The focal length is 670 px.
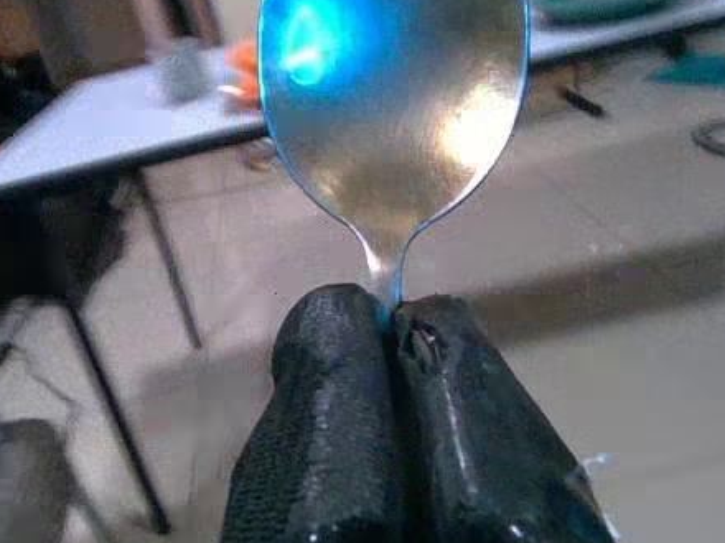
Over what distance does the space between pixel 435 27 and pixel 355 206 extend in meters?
0.032

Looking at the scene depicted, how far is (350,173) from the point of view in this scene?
11.4 centimetres

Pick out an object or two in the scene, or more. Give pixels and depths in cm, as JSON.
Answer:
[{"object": "spoon", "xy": [392, 46], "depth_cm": 11.2}]

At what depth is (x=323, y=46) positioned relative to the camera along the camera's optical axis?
0.374ft

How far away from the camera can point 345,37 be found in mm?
113

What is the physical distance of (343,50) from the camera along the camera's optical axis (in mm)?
113

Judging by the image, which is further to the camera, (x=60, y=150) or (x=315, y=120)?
(x=60, y=150)

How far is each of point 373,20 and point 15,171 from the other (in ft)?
2.704

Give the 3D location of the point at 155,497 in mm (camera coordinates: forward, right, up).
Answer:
(1039, -324, -354)

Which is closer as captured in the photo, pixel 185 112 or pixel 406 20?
pixel 406 20

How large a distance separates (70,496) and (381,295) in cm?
79.5

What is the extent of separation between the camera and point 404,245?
0.114m

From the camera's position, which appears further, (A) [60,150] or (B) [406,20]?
(A) [60,150]

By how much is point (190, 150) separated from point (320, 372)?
2.454 ft

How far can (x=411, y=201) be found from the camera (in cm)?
11.4

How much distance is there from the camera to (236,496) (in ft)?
0.210

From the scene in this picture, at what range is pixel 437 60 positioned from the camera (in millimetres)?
111

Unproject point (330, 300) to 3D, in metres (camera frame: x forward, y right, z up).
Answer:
(0.100, -0.005, -0.004)
